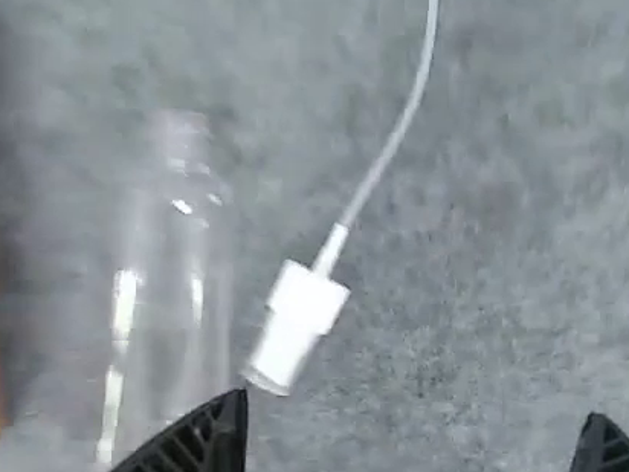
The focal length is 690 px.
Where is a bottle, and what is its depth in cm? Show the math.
Location: (161, 289)
Edges: (113, 284), (232, 295)
Apparent size = √((232 - 113)² + (295 - 284)²) = 120 px
True size ≈ 4.2 cm
Depth = focal length × true size / apparent size = 690 × 4.2 / 120 = 24.1 cm
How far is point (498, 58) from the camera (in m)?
0.253
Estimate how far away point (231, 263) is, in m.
0.246
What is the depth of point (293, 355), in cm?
24.5
